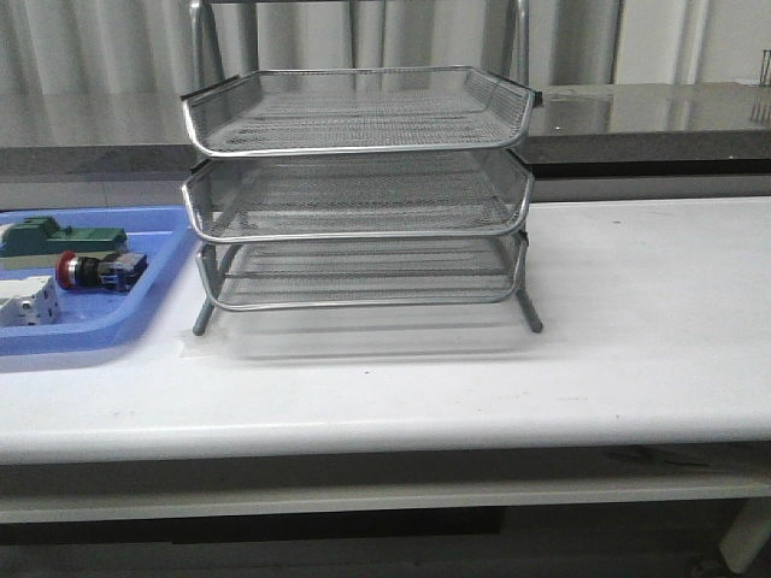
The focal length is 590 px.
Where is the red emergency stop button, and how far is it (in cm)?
(113, 271), 57.0 cm
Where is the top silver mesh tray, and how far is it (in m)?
(347, 98), 0.715 m
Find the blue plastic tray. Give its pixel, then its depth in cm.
(92, 320), 53.6 cm
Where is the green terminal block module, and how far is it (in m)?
(37, 243), 0.625 m
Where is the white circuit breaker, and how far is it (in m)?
(33, 301), 0.494 m
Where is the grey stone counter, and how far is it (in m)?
(598, 124), 1.406 m
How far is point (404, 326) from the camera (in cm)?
51.4
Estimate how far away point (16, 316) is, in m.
0.486
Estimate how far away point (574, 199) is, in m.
0.835
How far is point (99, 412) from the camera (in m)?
0.407
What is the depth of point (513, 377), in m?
0.435
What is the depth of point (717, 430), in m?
0.392
